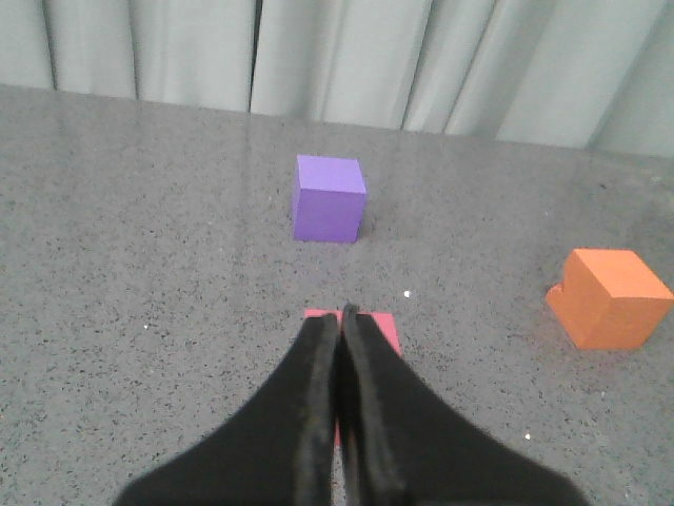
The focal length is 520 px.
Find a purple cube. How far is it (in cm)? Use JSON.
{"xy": [329, 194], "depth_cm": 46.0}
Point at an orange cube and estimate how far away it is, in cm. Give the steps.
Pixel: (612, 300)
Endpoints: (570, 334), (643, 261)
Size in pixels = √((643 - 570)² + (334 - 261)²) = 103 px
Physical size ≈ 8.6 cm
Depth = focal length × physical size / size in pixels = 520 × 8.6 / 103 = 43.4 cm
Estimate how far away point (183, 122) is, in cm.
64.0
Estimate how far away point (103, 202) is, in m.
0.489
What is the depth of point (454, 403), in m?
0.371
